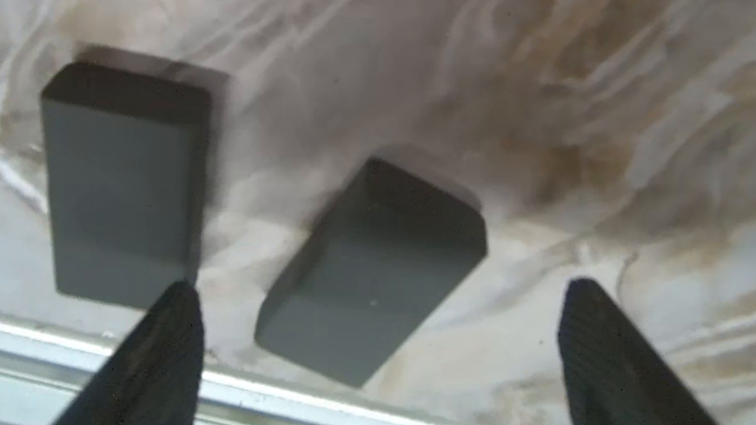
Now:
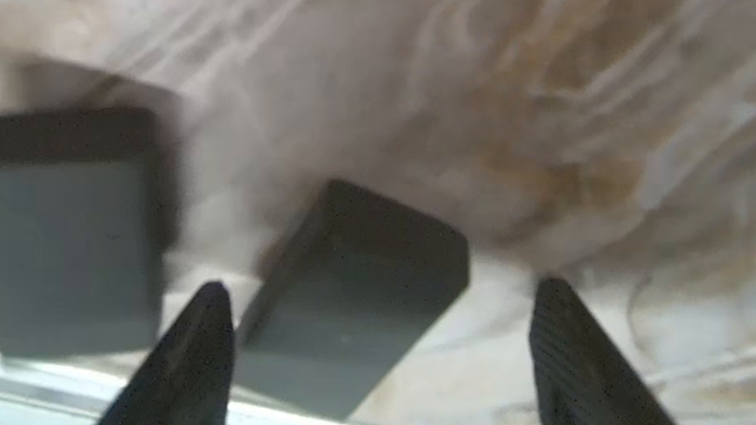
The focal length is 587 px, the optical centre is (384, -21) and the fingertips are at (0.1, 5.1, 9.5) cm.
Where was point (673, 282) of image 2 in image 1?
[657, 259]
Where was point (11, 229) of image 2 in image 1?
[89, 172]
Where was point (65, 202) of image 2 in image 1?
[134, 156]
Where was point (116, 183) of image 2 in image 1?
[176, 147]
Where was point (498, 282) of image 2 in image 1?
[506, 257]
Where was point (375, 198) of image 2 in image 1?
[404, 174]
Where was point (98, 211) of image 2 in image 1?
[158, 171]
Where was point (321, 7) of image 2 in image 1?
[370, 2]
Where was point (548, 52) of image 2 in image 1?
[558, 45]
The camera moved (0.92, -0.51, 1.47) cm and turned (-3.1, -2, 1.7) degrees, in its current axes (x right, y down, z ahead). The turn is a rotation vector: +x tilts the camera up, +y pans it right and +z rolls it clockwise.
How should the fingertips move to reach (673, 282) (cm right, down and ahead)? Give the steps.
Same point in image 1: (657, 259)
Lens distortion: small
Corrected for the turn = (657, 259) rotated by (3.1, 2, -1.7) degrees = (683, 217)
Parallax in y = 217 - 282 = -65 px
Pixels from centre = 217 - (-21) = 238 px
Depth = (focal length * move down - pixels from centre * move ahead) / parallax = (587 * (-0.51) - 238 * 1.47) / (-65) = (-299.37 - 349.86) / (-65) = -649.23 / (-65) = 10.0 cm
Right of the camera ≈ 4.9 cm
Down from the camera ≈ 4.8 cm
From the fingertips = (right, down, depth) - fingertips = (4.9, 4.8, 10.0) - (0.1, 5.1, 9.5) = (4.8, -0.3, 0.5) cm
If I closed now, would that point be between the fingertips? maybe
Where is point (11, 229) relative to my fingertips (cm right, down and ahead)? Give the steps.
Same point in image 1: (89, 172)
Lens distortion: small
Corrected for the turn = (89, 172) rotated by (3.1, 2, -1.7) degrees = (124, 143)
Parallax in x = 124 - 11 = 113 px
Pixels from centre = 124 - 384 = -260 px
Depth = (focal length * move right - pixels from centre * move ahead) / parallax = (587 * 0.92 - (-260) * 1.47) / 113 = (540.04 - (-382.2)) / 113 = 922.24 / 113 = 8.2 cm
Right of the camera ≈ -5.2 cm
Down from the camera ≈ 3.2 cm
From the fingertips = (right, down, depth) - fingertips = (-5.2, 3.2, 8.2) - (0.1, 5.1, 9.5) = (-5.3, -1.9, -1.3) cm
If I closed now, would that point be between the fingertips? no
